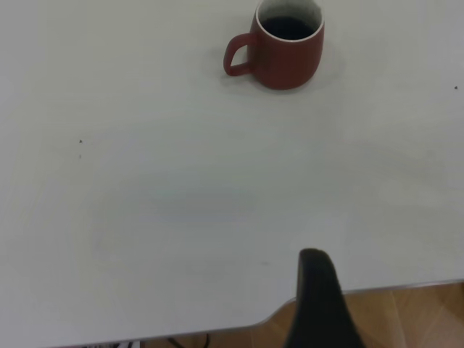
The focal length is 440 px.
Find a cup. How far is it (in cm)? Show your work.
Position in the image: (284, 59)
Edges: (228, 44), (322, 44)
Size in pixels = 322 − 228 = 94 px
Physical size ≈ 11.2 cm
Distance = focal length × physical size ÷ size in pixels = 440 × 11.2 ÷ 94 = 52.4 cm
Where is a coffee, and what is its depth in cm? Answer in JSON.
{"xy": [287, 28], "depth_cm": 56.8}
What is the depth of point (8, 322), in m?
0.445
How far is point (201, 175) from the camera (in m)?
0.520
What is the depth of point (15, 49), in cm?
60.2
